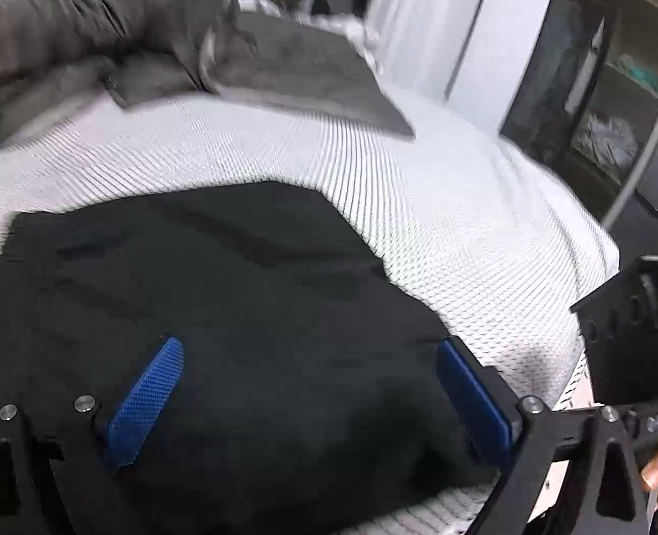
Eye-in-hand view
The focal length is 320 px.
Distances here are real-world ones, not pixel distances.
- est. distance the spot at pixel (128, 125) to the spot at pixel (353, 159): 42.7 cm
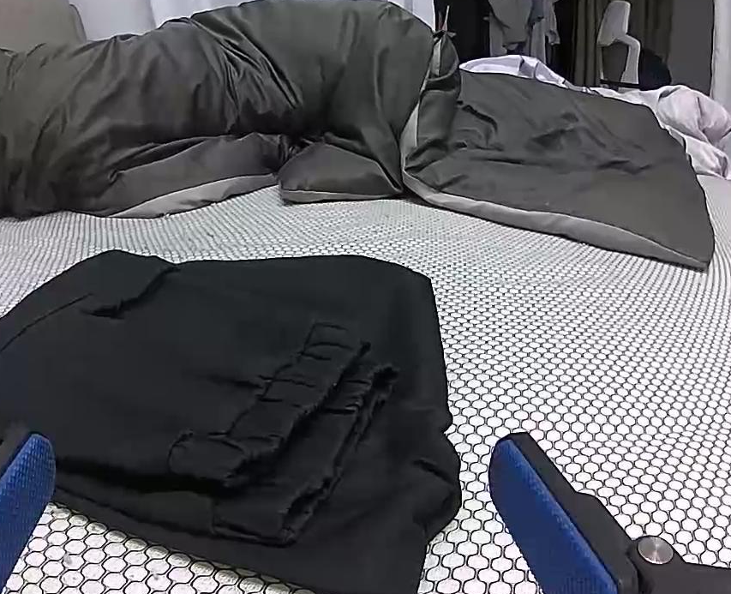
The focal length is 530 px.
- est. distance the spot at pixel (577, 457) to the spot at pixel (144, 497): 20.2 cm
